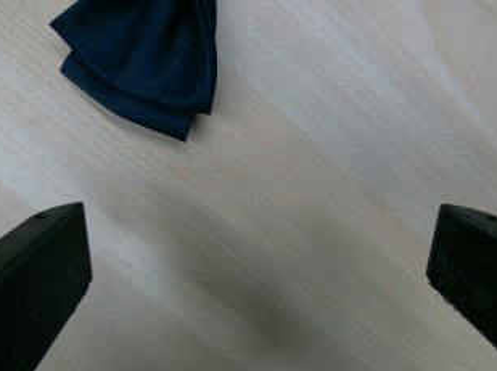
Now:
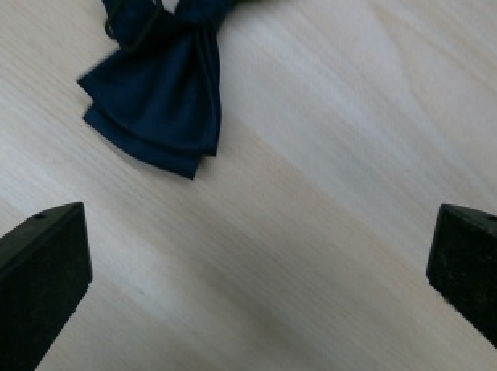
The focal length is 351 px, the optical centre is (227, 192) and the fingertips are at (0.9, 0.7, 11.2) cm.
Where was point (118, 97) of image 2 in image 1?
[98, 44]
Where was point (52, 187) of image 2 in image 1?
[29, 149]
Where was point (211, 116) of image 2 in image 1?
[205, 68]
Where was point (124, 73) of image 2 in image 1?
[105, 14]
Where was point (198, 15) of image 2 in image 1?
out of view
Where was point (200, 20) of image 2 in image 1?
out of view
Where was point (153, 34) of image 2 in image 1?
out of view
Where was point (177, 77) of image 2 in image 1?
[166, 24]
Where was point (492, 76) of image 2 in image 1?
out of view
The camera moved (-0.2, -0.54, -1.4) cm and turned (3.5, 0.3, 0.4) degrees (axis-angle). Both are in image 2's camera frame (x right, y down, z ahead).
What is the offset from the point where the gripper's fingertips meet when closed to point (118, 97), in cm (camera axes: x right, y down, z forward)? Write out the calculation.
Same point in image 1: (98, 44)
Lens distortion: small
Corrected for the turn = (98, 44) rotated by (-3.5, -0.3, -0.4) degrees = (98, 69)
Parallax in y = 69 − 97 = -28 px
Pixels from centre = 69 − 192 = -123 px
Depth = (focal length × move down − pixels from centre × move ahead) / parallax = (351 × (-0.54) − (-123) × (-1.4)) / (-28) = (-189.54 − 172.2) / (-28) = -361.74 / (-28) = 12.9 cm
Right of the camera = (x − centre x) × depth / focal length = (118 − 227) × 12.9 / 351 = -4.0 cm
Down from the camera = (y − centre y) × depth / focal length = (97 − 192) × 12.9 / 351 = -3.5 cm
From the fingertips = (right, down, depth) − fingertips = (-4.0, -3.5, 12.9) − (0.9, 0.7, 11.2) = (-4.9, -4.2, 1.7) cm
Between the fingers? no
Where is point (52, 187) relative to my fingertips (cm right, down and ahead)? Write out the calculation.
Same point in image 1: (29, 149)
Lens distortion: small
Corrected for the turn = (29, 149) rotated by (-3.5, -0.3, -0.4) degrees = (27, 172)
Parallax in x = 27 − 52 = -25 px
Pixels from centre = 27 − 227 = -200 px
Depth = (focal length × move right − pixels from centre × move ahead) / parallax = (351 × (-0.2) − (-200) × (-1.4)) / (-25) = (-70.2 − 280) / (-25) = -350.2 / (-25) = 14.0 cm
Right of the camera = (x − centre x) × depth / focal length = (52 − 227) × 14.0 / 351 = -7.0 cm
Down from the camera = (y − centre y) × depth / focal length = (187 − 192) × 14.0 / 351 = -0.2 cm
From the fingertips = (right, down, depth) − fingertips = (-7.0, -0.2, 14.0) − (0.9, 0.7, 11.2) = (-7.9, -0.9, 2.8) cm
Between the fingers? no
